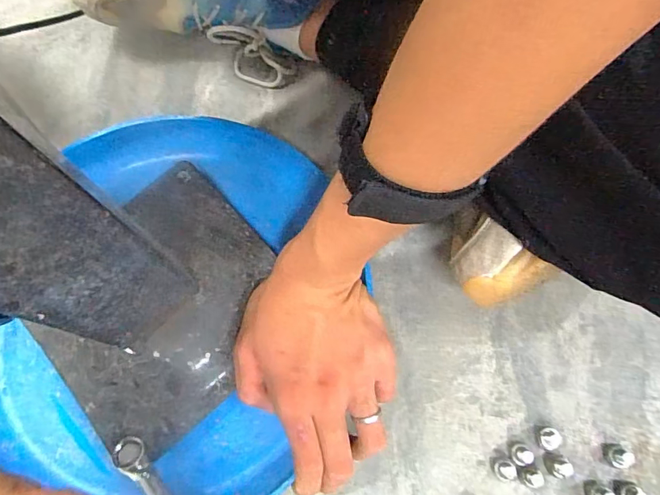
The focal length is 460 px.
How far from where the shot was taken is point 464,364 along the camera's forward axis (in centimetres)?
32.5

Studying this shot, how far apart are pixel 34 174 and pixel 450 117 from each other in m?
0.14

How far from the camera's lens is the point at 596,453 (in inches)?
12.06

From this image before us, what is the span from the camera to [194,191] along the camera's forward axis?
0.35 meters

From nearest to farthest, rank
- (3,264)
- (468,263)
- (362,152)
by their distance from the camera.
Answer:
(3,264)
(362,152)
(468,263)

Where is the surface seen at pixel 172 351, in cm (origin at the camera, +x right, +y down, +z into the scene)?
(-10.3, 6.8, 29.8)

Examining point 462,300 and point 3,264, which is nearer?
point 3,264

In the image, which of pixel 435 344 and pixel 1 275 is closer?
pixel 1 275

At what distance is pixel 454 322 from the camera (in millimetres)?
335

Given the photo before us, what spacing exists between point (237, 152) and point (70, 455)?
24.9 centimetres

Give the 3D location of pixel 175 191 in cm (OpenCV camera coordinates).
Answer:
(-11.9, -4.3, 35.1)

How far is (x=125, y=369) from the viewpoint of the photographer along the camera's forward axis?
0.983ft

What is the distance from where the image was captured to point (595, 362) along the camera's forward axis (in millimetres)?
325

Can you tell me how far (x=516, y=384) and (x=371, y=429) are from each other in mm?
117

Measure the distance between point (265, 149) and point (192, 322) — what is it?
0.15 metres

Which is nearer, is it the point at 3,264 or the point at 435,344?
the point at 3,264

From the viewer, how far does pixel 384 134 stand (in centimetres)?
18.4

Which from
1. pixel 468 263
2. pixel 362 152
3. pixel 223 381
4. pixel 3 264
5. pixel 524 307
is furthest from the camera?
pixel 524 307

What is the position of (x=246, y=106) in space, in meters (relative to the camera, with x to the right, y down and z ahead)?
(-0.073, -0.123, 0.400)

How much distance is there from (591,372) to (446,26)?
28.0 cm

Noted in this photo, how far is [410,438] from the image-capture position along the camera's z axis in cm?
31.2

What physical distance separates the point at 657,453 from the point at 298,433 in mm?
242

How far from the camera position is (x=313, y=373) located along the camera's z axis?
0.892 ft
